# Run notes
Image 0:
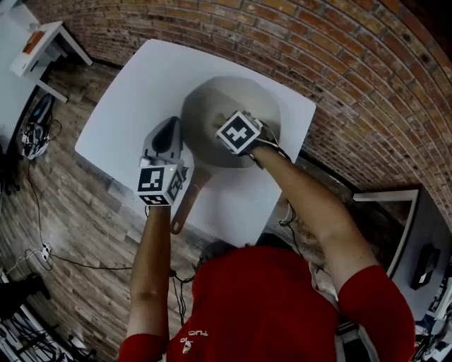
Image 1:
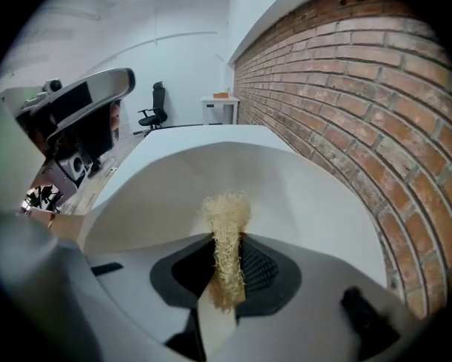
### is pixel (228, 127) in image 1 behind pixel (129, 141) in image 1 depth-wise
no

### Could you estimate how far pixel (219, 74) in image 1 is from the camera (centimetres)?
approx. 178.5 centimetres

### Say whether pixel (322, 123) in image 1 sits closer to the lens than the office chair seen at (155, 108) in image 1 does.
yes

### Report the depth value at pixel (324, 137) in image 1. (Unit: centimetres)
approx. 31.8 centimetres

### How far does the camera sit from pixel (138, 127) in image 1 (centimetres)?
approx. 231.0 centimetres

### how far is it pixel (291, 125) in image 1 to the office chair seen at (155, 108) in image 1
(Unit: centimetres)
approx. 253.0 centimetres

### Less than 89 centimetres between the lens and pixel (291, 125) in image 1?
yes

